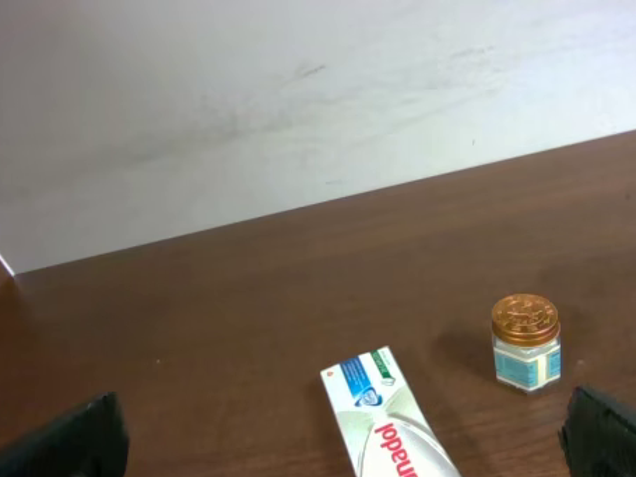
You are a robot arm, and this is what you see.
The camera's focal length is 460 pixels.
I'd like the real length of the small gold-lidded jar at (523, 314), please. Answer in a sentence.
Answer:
I'd put the small gold-lidded jar at (523, 314) at 6.1 centimeters.
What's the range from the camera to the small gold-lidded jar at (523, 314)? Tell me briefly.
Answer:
About 27.7 centimeters.
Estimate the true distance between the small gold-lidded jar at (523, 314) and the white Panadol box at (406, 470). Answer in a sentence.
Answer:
My estimate is 11.6 centimeters.
